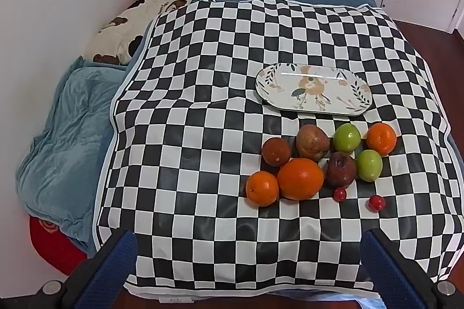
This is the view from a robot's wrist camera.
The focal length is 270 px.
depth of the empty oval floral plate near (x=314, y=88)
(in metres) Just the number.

0.633

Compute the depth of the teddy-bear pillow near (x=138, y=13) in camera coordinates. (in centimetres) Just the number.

120.6

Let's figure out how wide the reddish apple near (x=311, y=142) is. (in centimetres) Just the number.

6.7

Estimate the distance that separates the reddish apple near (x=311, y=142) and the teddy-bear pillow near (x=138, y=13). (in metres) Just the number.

1.217

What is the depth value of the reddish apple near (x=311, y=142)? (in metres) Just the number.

0.499

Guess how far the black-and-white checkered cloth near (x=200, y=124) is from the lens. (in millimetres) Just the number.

540

